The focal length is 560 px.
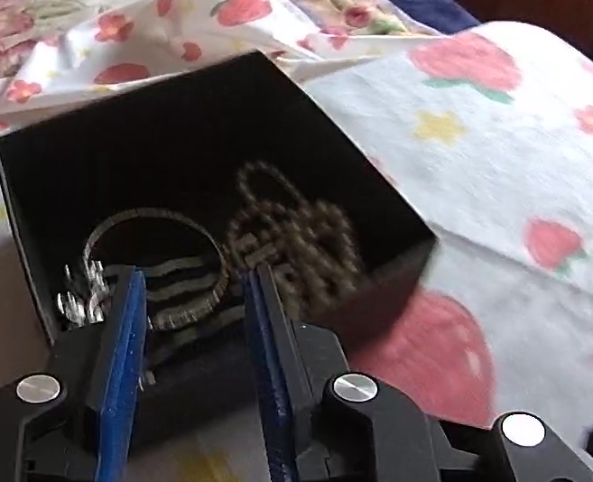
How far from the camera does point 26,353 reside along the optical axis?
8.10 inches

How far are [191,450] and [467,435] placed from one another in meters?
0.14

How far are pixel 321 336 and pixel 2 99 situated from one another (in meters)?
0.73

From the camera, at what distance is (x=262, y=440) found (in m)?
0.20

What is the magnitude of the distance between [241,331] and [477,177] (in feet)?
0.50

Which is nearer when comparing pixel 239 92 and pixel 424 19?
pixel 239 92

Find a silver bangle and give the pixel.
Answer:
[148,228]

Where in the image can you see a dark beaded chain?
(288, 225)

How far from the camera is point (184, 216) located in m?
0.23

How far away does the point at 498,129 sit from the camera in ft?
1.02

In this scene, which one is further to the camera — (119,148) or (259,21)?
(259,21)

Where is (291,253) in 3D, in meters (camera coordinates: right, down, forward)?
(-0.002, 0.005, 0.233)

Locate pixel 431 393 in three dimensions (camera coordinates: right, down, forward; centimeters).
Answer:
(5.5, 6.1, 21.3)

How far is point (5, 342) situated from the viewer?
0.21 meters

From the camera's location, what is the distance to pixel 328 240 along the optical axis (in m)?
0.23

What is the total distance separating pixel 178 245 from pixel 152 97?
0.07 m

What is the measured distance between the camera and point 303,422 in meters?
0.08

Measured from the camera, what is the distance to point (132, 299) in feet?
0.35

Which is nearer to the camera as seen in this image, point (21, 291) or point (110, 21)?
point (21, 291)
